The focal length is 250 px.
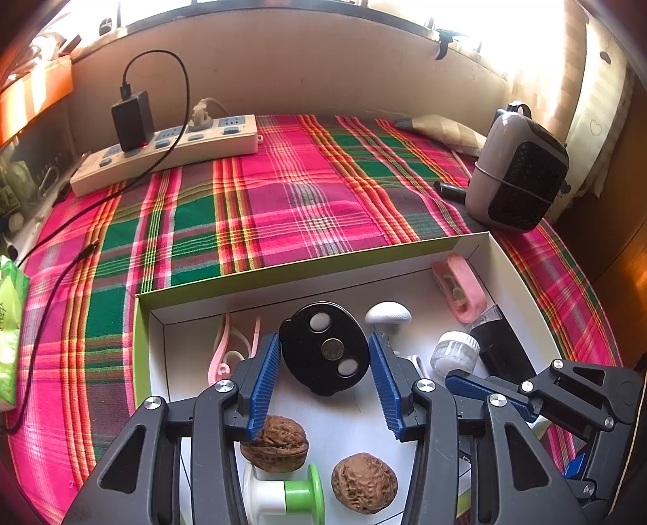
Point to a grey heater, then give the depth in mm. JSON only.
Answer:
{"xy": [518, 170], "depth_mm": 167}

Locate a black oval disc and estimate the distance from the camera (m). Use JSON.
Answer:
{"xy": [326, 349], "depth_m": 0.115}

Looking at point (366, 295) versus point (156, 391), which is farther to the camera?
point (366, 295)

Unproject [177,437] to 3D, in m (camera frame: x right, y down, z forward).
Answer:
(-0.050, 0.056, 0.062)

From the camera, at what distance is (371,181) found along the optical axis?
242 millimetres

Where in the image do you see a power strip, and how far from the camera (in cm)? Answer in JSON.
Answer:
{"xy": [209, 147], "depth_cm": 22.5}

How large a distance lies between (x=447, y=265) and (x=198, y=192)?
21.7 centimetres

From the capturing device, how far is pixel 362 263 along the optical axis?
139 millimetres

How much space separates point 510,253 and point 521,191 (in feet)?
0.23

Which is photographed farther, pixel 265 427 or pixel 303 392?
pixel 303 392

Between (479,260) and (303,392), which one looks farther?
(479,260)

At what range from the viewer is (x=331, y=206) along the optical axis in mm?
206

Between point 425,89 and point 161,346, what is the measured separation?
0.56 meters

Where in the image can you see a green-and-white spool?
[283, 499]

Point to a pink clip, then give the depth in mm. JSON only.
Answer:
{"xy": [227, 343], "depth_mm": 111}

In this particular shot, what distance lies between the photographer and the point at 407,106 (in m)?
0.39

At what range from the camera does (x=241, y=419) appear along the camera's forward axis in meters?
0.07

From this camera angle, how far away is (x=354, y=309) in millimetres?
151

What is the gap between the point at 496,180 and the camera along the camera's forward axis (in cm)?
18.4

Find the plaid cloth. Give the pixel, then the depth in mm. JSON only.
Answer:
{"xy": [283, 202], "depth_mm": 202}

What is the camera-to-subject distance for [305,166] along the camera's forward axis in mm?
247

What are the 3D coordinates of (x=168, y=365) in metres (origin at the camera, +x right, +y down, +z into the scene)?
(-0.086, 0.051, 0.113)

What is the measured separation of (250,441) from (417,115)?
0.56 m
